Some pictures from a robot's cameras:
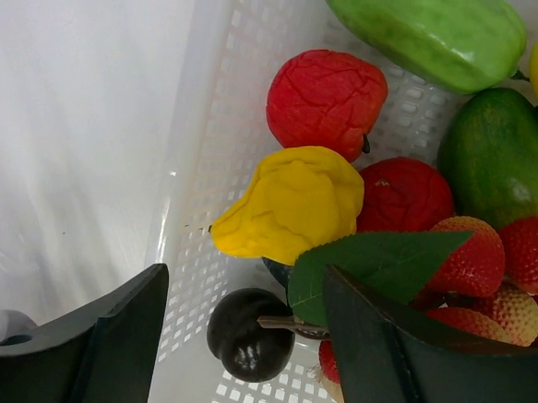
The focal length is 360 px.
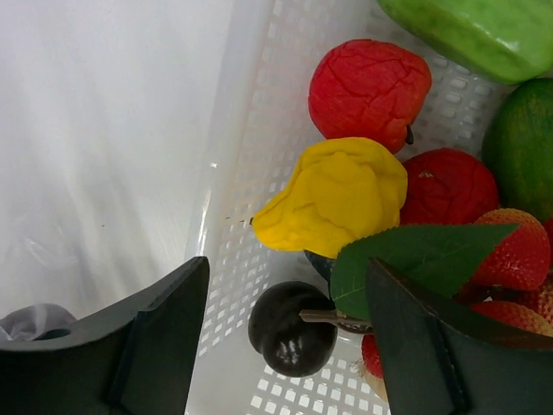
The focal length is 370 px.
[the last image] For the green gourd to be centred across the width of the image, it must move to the left.
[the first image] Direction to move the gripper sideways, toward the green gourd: right.
